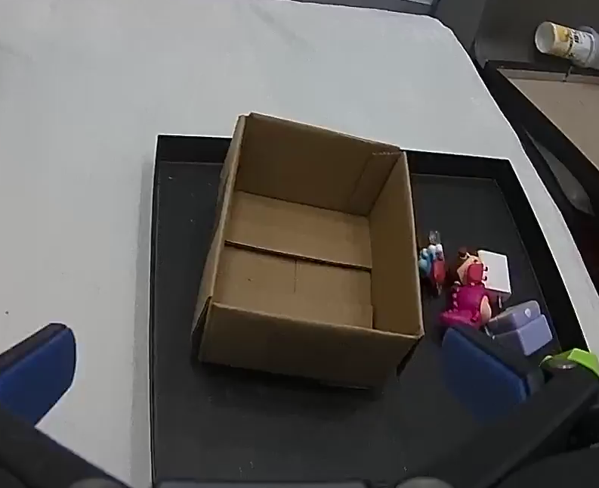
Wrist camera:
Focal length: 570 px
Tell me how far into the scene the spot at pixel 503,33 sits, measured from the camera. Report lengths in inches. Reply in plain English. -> The depth of the spot at pixel 503,33 is 35.7 in.
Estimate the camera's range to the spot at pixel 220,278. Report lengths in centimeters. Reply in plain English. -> The spot at pixel 220,278 sits 45.1 cm from the camera.
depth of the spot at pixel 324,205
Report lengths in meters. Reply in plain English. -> The depth of the spot at pixel 324,205 is 0.520 m.
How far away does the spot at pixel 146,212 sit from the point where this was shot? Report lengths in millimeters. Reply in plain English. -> From the lens, the spot at pixel 146,212 is about 490 mm away.
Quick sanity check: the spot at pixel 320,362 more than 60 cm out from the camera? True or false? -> false
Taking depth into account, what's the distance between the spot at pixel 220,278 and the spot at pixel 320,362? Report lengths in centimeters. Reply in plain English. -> As the crow flies, the spot at pixel 220,278 to the spot at pixel 320,362 is 11.6 cm.
